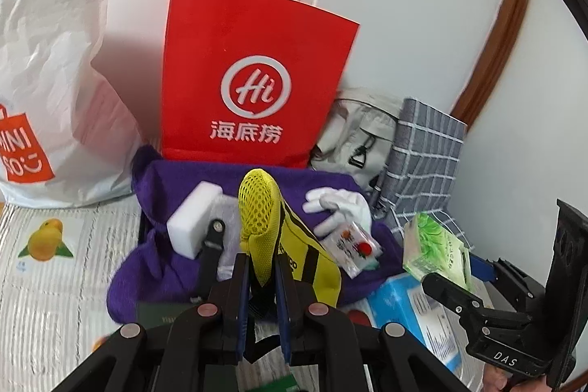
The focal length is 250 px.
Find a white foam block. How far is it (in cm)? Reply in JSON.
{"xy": [188, 222], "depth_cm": 25.2}
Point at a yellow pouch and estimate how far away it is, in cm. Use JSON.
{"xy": [269, 224], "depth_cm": 11.3}
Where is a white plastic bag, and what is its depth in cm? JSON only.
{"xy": [60, 139], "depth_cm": 17.7}
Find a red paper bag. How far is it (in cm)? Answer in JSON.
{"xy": [254, 64], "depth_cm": 25.8}
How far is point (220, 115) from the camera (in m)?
0.301
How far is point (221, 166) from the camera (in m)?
0.352
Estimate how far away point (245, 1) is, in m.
0.202
